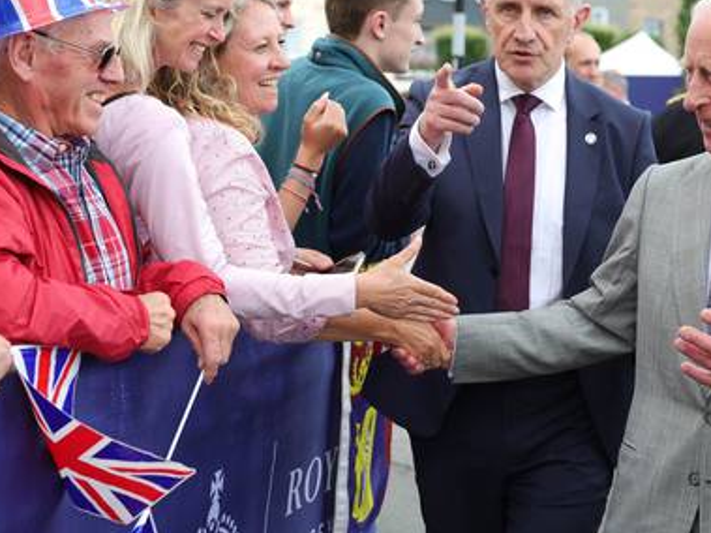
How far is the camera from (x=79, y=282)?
9.57ft

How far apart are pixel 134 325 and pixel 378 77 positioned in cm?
263

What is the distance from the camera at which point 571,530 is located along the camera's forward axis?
4.08m

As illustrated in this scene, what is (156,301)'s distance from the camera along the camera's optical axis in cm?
289

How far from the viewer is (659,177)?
364 centimetres

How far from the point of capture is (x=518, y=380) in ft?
13.3

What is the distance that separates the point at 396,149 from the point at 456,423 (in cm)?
86

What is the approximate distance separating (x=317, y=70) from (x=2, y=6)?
2322 millimetres

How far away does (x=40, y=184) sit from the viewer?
2.83m

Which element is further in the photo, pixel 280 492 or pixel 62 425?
pixel 280 492

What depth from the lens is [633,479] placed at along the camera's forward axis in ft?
11.3

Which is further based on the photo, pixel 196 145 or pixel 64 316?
pixel 196 145

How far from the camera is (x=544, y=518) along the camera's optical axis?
4.08 meters

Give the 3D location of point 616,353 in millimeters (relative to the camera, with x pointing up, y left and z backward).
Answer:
(-246, -735, -3809)

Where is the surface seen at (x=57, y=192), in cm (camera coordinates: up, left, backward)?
(16, 63, -287)

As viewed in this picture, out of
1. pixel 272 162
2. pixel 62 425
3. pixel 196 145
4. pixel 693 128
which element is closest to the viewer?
pixel 62 425

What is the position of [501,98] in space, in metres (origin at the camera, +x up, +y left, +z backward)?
(0.53, -0.46, -4.24)

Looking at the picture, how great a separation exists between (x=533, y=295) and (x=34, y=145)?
1716mm

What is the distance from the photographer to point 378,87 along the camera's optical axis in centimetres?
504

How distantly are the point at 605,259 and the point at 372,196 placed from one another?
76cm

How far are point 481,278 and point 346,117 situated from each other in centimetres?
103

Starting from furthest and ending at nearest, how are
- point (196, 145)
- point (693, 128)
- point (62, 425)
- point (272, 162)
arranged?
point (693, 128) > point (272, 162) > point (196, 145) > point (62, 425)

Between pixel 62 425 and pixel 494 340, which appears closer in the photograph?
pixel 62 425
